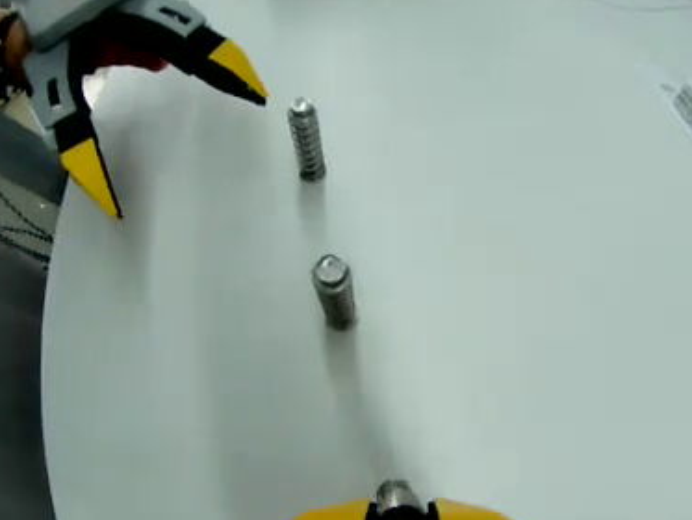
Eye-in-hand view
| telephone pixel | no telephone in view |
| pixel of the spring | (397,519) |
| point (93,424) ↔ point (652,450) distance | 32.6 cm |
